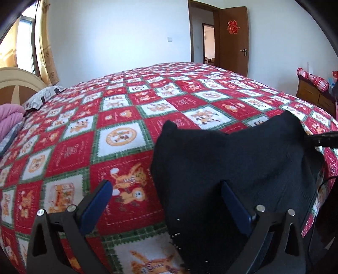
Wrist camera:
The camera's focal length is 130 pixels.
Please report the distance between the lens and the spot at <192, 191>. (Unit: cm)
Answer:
10.8 centimetres or so.
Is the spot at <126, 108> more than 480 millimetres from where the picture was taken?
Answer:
no
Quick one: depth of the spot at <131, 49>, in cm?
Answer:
That's 172.1 centimetres.
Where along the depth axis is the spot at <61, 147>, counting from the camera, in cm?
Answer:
Roughly 19.1 centimetres.
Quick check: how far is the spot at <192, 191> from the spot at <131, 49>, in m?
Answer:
I get 2.385 metres.
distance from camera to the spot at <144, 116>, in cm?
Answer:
26.1 centimetres, roughly.
